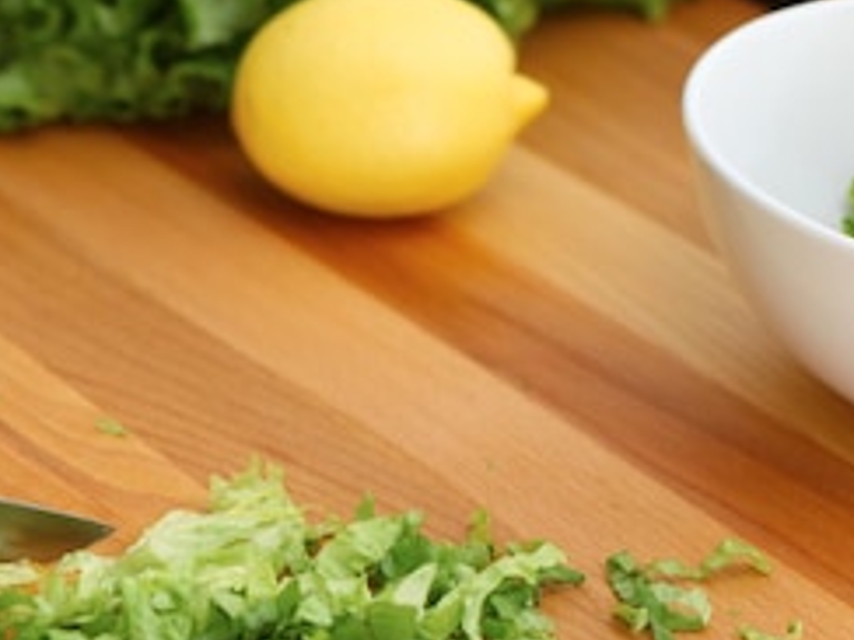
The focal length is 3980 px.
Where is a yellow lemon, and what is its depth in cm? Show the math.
Location: (379, 99)
Edges: (232, 103), (547, 96)
Span in the image = √((547 - 232)² + (103 - 96)²) = 315 px
Real span ≈ 8.8 cm
Depth = focal length × real span / span in the image = 3980 × 8.8 / 315 = 111.2 cm
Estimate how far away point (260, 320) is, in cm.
109.8
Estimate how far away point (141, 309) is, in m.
1.106
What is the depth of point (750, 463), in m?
1.037
